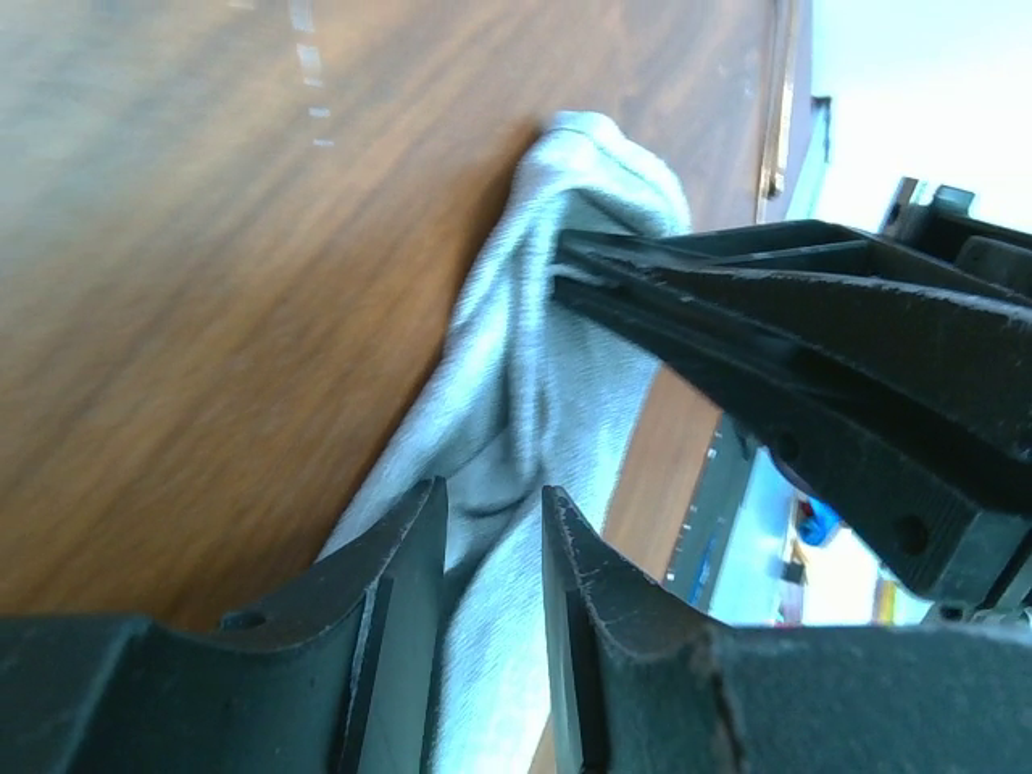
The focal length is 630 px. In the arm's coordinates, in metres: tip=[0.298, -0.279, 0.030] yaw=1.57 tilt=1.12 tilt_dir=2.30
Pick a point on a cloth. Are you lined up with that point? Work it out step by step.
Cloth: at (532, 399)
Where the gripper would land if lowered straight down: (424, 479)
Error right in the image ≈ 0.030 m
Error up in the image ≈ 0.017 m
Image right, in the arm's axes = (cos(yaw), sin(yaw)) = (cos(1.57), sin(1.57)) = (0.001, 1.000)
Image up, in the arm's axes = (-sin(yaw), cos(yaw)) = (-1.000, 0.001)
Move = error right · image right + error up · image up = 0.030 · (0.001, 1.000) + 0.017 · (-1.000, 0.001) = (-0.017, 0.030) m
New position = tip + move = (0.298, -0.279) + (-0.017, 0.030) = (0.281, -0.249) m
Length of the move = √((-0.017)² + 0.030²) = 0.034 m
Lined up (within 0.02 m)? 0.034 ≥ 0.02, so no
